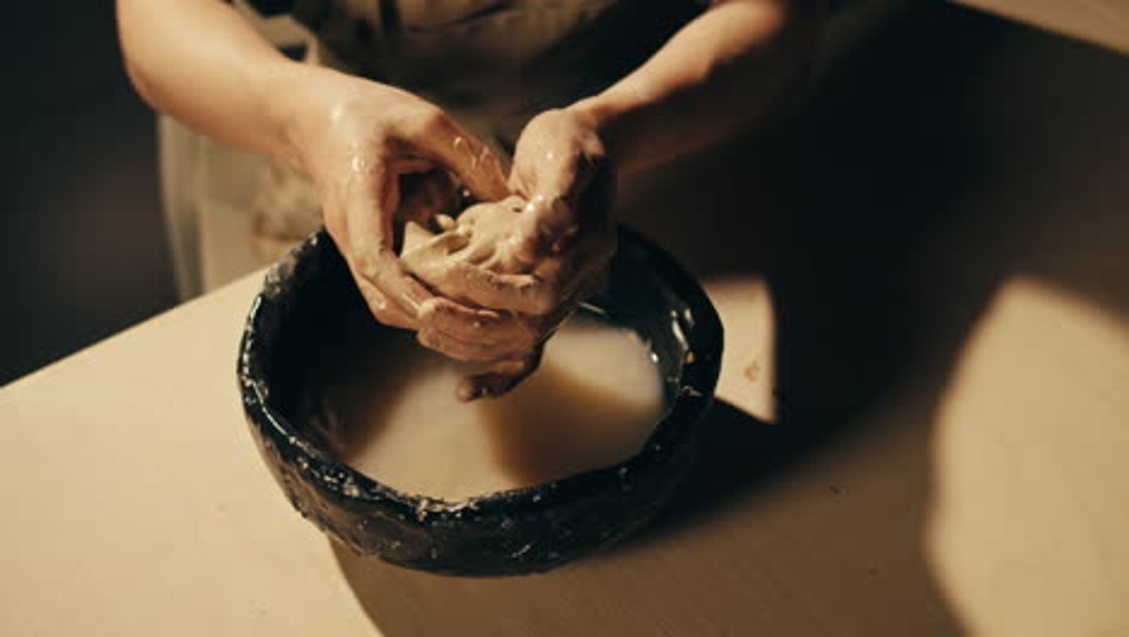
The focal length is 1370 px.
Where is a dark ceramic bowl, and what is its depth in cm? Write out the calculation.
Position in the image: (486, 517)
Opposite edges: (249, 421), (698, 425)
Size in pixels = sqrt((698 - 249)^2 + (425 - 421)^2) = 449 px
Physical size: about 26.0 cm
Distance from the camera = focal length * physical size / size in pixels = 1370 * 26.0 / 449 = 79.3 cm
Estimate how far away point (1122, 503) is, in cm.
89.8
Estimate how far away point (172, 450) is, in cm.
94.2
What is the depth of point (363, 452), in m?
0.890
